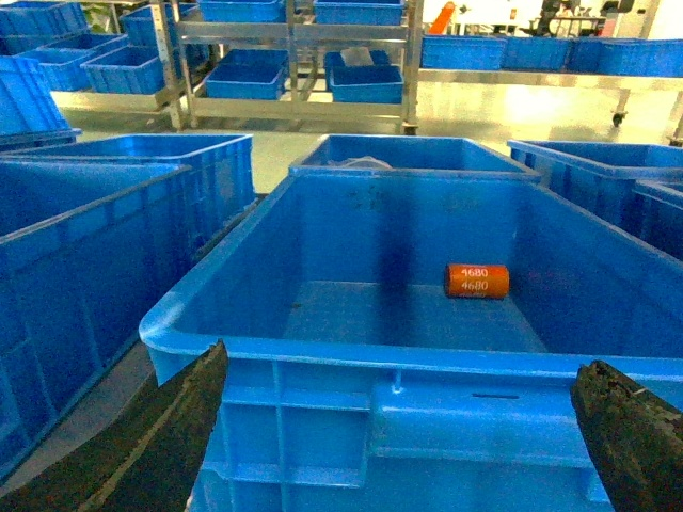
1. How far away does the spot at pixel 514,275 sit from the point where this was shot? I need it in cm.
57.1 cm
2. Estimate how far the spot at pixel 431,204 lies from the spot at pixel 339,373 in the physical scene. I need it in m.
0.423 m
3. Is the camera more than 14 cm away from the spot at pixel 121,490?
No
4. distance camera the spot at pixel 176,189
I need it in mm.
570 mm
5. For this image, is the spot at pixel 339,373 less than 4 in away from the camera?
No
